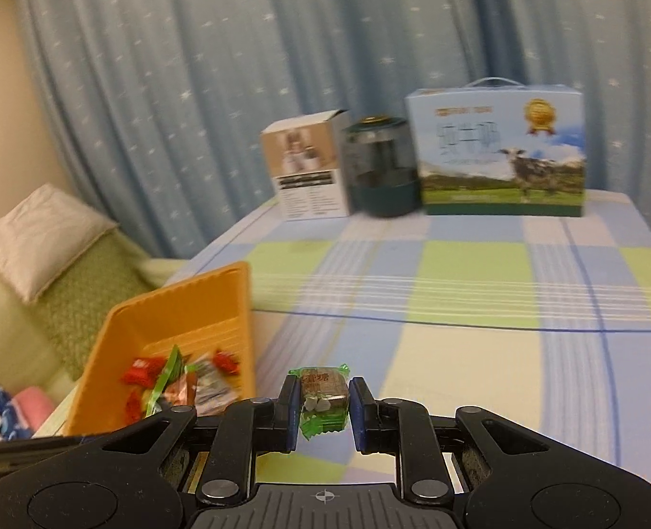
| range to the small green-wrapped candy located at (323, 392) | 132mm |
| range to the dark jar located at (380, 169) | 579mm |
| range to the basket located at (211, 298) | 453mm |
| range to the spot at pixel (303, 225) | 673mm |
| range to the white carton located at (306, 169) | 630mm |
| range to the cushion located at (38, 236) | 885mm |
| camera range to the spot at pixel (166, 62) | 830mm |
